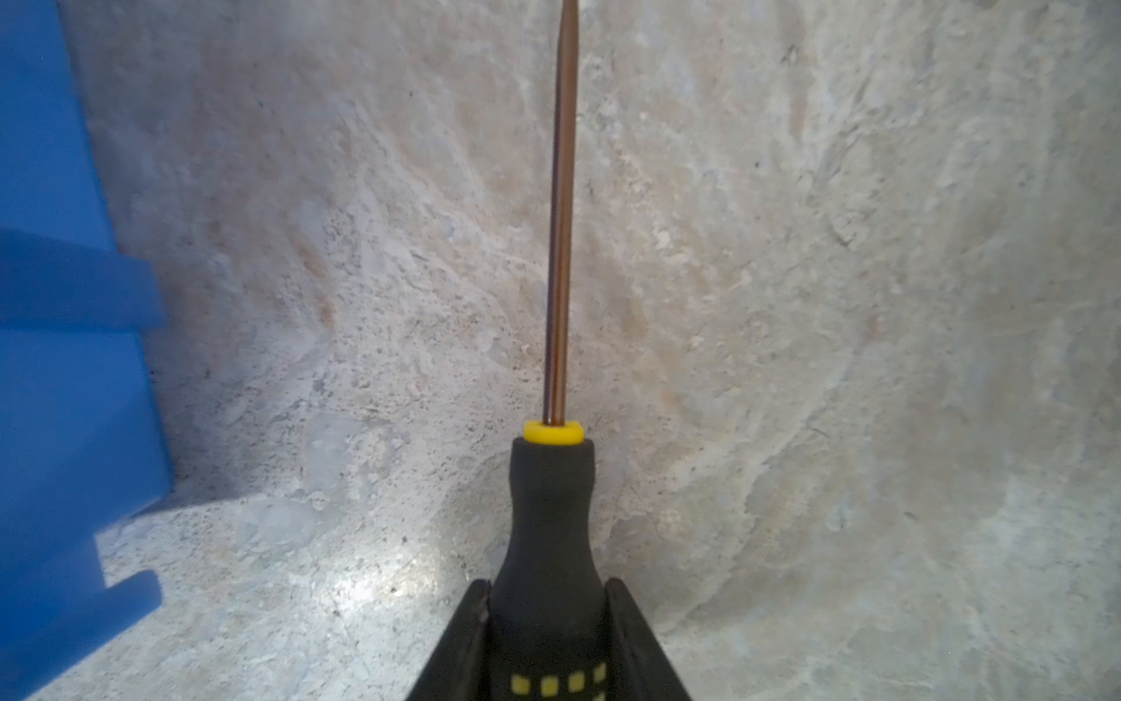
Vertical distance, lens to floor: 4.1 inches.
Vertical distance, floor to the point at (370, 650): 0.0 inches.
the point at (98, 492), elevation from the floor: 0.8 inches.
